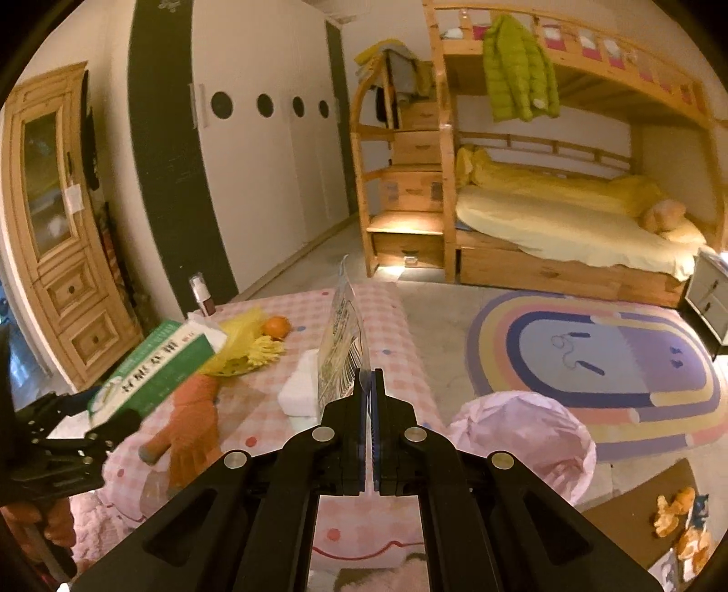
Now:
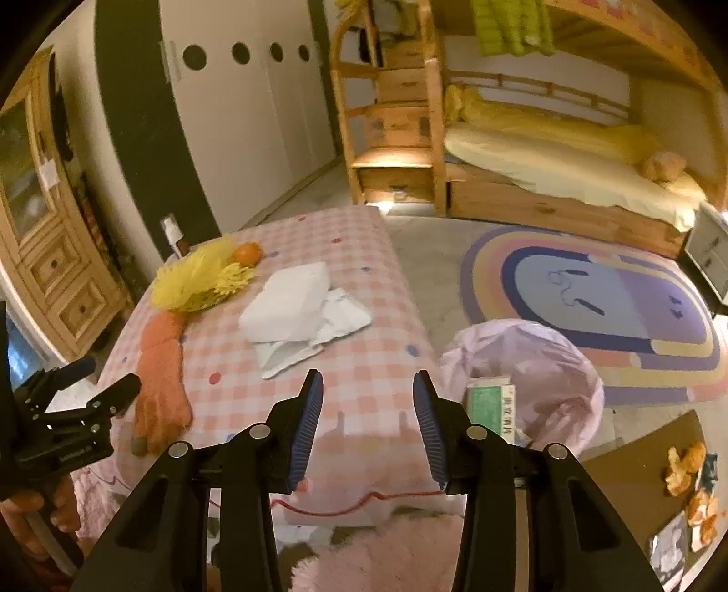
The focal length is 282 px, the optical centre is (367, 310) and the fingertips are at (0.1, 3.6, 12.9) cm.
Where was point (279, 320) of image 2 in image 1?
[315, 400]
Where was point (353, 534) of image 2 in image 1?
[372, 573]
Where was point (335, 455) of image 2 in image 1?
[363, 512]
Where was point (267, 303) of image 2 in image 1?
[303, 382]
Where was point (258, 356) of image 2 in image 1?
[293, 427]
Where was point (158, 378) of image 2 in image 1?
[195, 434]
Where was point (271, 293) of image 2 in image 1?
[306, 373]
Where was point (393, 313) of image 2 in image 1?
[411, 395]
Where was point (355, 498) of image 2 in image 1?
[379, 545]
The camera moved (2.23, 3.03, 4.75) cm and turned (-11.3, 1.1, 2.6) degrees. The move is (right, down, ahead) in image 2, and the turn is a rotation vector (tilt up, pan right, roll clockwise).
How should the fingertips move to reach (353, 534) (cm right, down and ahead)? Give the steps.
In image 1: (372, 573)
Lens distortion: too large to triangulate
Estimated depth ≈ 15.3 cm
Right of the camera ≈ -1.0 cm
Down from the camera ≈ 16.0 cm
Offset = (right, down, depth) − fingertips = (-1.0, 16.0, 15.3) − (0.1, 3.6, 12.9) = (-1.1, 12.4, 2.4) cm
Between the fingers? no
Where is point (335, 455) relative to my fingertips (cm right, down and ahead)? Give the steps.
In image 1: (363, 512)
Lens distortion: too large to triangulate
Estimated depth ≈ 18.3 cm
Right of the camera ≈ -2.4 cm
Down from the camera ≈ 10.5 cm
Offset = (right, down, depth) − fingertips = (-2.4, 10.5, 18.3) − (0.1, 3.6, 12.9) = (-2.5, 6.9, 5.4) cm
Between the fingers? no
